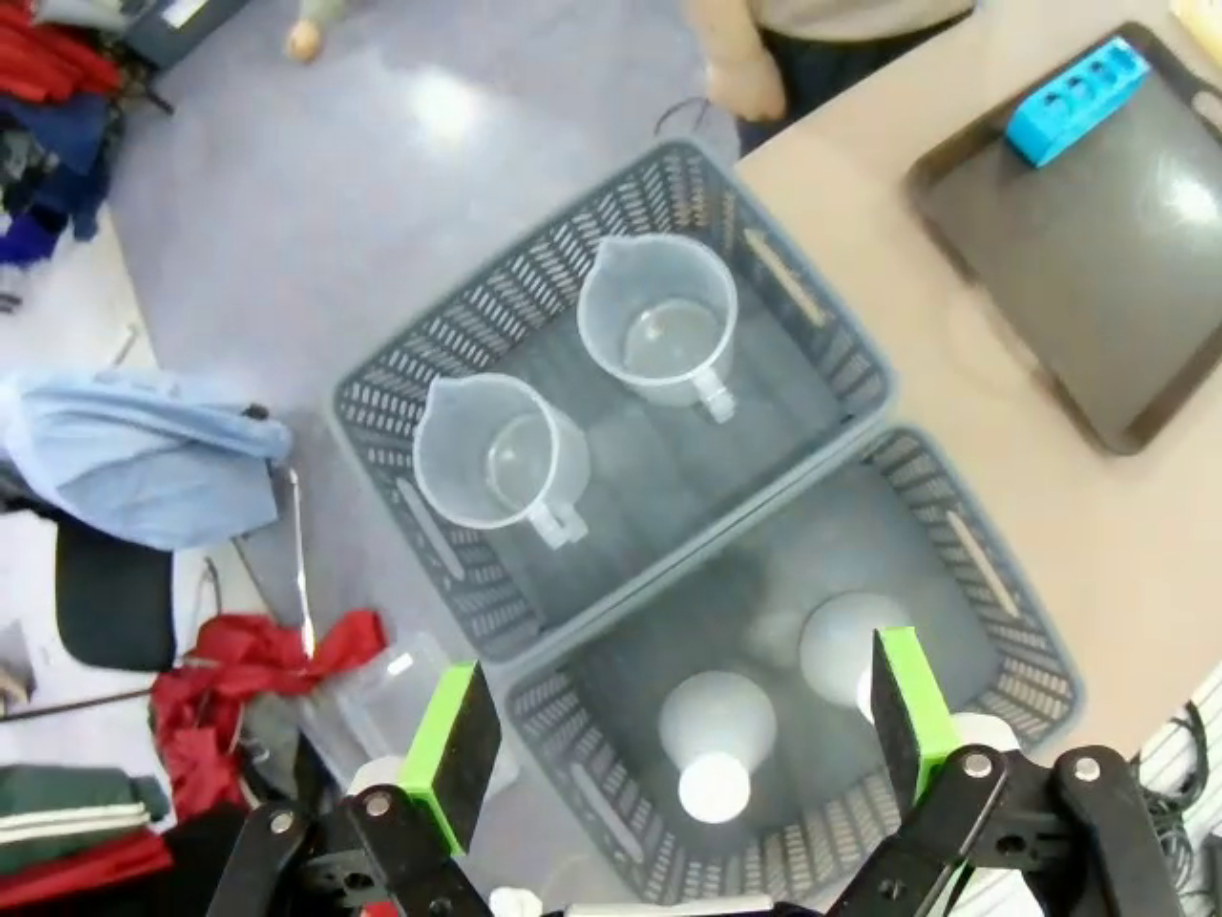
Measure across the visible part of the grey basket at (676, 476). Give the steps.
Real size ≈ 30.4 cm
Edges: (405, 532), (807, 264)
Apparent size = √((807 − 405)² + (532 − 264)²) = 483 px
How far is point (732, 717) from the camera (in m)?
0.437
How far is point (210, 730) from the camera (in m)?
1.275
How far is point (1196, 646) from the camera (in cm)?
42.8
